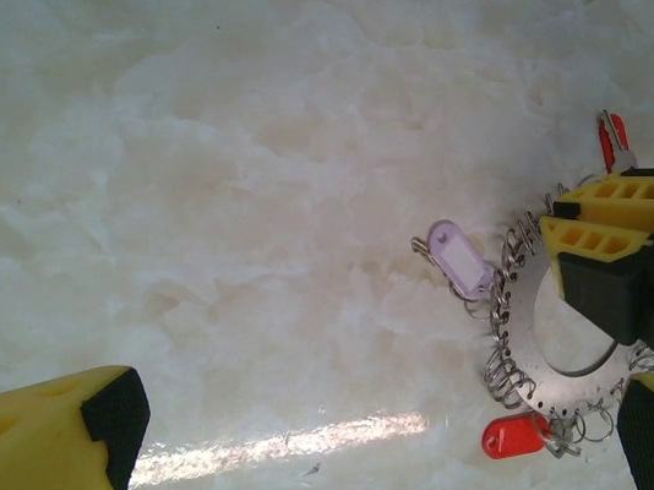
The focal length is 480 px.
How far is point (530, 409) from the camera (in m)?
0.295
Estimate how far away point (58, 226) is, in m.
0.182
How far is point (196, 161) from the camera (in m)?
0.203
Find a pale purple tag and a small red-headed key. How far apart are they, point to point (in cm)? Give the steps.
Pale purple tag: pixel (457, 257), depth ≈ 26.2 cm
Small red-headed key: pixel (510, 435), depth ≈ 28.3 cm
Difference across the image ≈ 11.2 cm
Depth difference = 28.3 − 26.2 = 2.1 cm
Total distance = √(difference across the image² + depth difference²) = √(11.2² + 2.1²) = 11.4 cm
